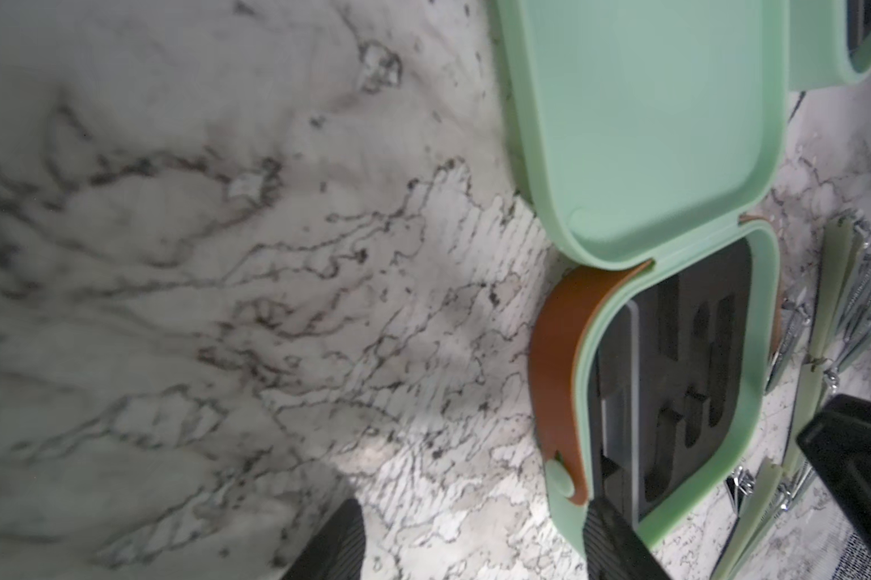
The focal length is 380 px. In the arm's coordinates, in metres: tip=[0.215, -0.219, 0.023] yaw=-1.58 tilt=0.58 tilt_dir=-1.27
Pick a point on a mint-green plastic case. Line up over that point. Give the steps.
Mint-green plastic case: at (645, 43)
Going straight down, the gripper lands at: (439, 480)
Offset right in the image ≈ 0.055 m
Offset up in the image ≈ 0.106 m
Image right, in the arm's axes = (cos(yaw), sin(yaw)) = (cos(-1.58), sin(-1.58)) = (-0.009, -1.000)
Image up, in the arm's axes = (-sin(yaw), cos(yaw)) = (1.000, -0.009)
Move = offset right × image right + offset up × image up = 0.055 × (-0.009, -1.000) + 0.106 × (1.000, -0.009) = (0.106, -0.056) m
Goal = tip + move = (0.215, -0.219) + (0.106, -0.056) = (0.321, -0.275) m
Distance to move = √(0.106² + (-0.056)²) = 0.120 m
Lined up already (within 0.02 m)? 0.120 ≥ 0.02, so no
